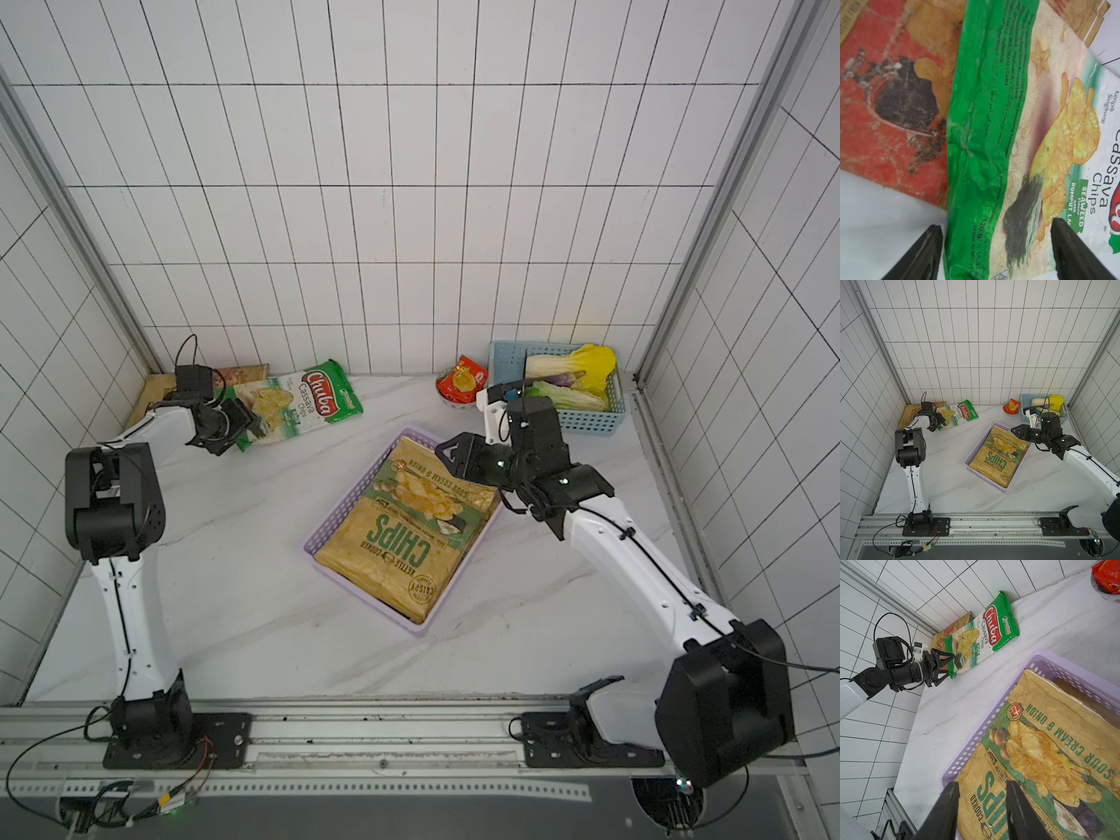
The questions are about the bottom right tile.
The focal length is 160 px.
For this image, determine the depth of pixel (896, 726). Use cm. Looks like 71.7 cm.
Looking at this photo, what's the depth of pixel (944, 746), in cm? It's about 51.9 cm away.
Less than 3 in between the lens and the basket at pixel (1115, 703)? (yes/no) No.
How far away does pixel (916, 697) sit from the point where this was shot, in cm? It's 77.6 cm away.
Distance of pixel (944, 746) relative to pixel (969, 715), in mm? Best guess: 137 mm.
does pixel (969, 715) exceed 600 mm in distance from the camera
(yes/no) No.
